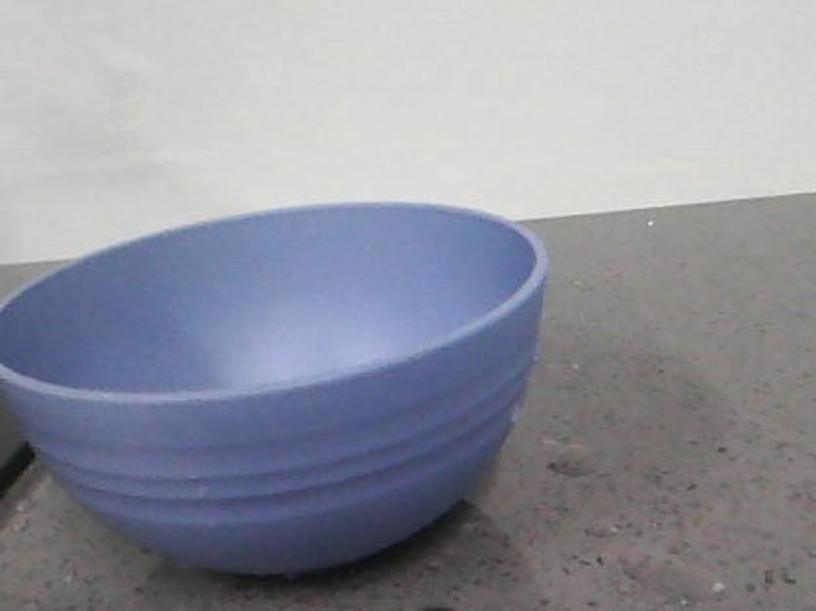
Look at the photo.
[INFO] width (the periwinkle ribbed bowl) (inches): 4.8
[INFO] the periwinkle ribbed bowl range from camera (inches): 7.8
